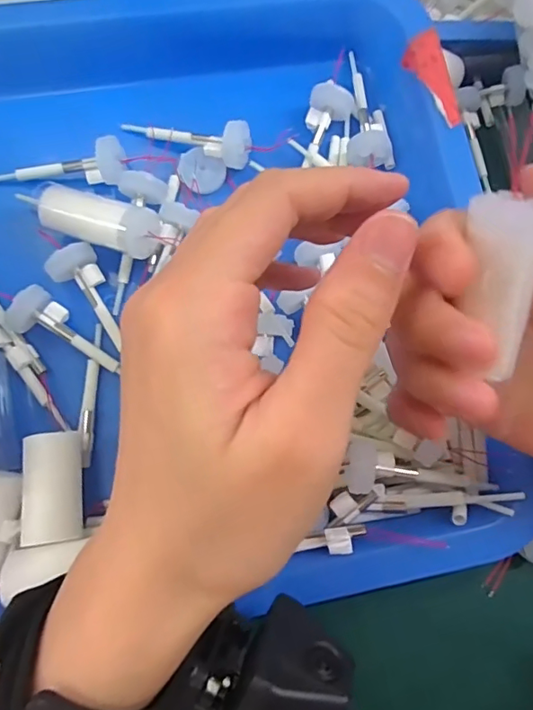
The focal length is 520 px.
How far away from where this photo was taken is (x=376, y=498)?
207 millimetres

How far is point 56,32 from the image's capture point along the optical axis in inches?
9.91

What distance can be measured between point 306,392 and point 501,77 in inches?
10.74

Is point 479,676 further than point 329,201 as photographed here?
Yes

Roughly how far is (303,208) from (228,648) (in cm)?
13.0

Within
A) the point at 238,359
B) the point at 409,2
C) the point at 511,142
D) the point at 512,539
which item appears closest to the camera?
the point at 238,359

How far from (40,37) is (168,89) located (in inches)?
2.47

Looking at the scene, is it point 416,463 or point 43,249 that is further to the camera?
point 43,249

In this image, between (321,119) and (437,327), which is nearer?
(437,327)

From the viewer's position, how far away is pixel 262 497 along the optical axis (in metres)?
0.116

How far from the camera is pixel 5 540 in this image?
8.11 inches

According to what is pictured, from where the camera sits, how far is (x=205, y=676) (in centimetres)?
15.0

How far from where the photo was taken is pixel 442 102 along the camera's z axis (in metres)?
0.227

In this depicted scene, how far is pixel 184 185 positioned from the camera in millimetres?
247

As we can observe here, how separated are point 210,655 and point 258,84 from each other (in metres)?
0.266

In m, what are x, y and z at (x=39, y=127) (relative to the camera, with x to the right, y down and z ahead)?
(-0.115, -0.116, 0.270)

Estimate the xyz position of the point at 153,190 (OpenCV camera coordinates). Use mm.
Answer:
(-50, -74, 236)

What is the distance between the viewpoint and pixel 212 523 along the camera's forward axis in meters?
0.119

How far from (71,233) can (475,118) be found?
0.220 metres

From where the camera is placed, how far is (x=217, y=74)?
10.94 inches

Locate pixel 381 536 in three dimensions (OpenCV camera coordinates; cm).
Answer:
(4.4, 6.8, 19.8)

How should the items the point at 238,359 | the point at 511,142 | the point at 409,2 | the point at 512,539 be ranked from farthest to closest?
the point at 511,142, the point at 409,2, the point at 512,539, the point at 238,359

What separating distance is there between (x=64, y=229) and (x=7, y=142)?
0.080m
